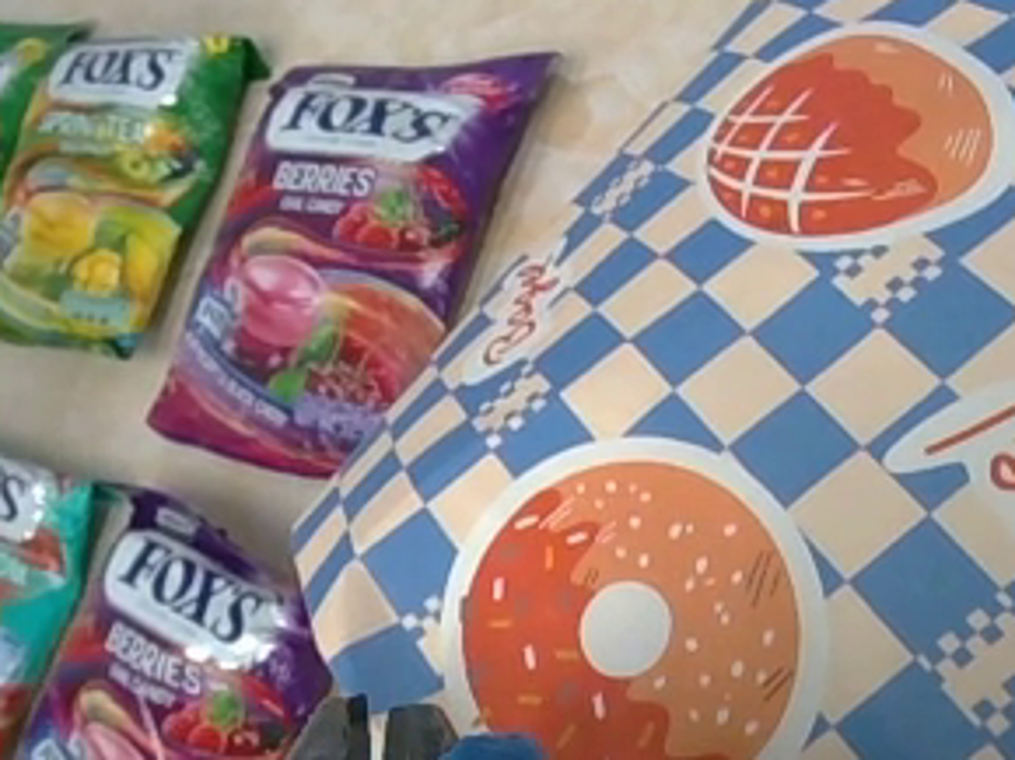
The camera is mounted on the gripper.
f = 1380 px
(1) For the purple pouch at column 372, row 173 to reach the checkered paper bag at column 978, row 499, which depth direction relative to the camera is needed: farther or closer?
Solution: Closer
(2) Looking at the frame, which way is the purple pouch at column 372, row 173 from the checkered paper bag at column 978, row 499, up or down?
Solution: Up
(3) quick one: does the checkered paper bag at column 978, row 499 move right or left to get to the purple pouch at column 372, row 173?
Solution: Left
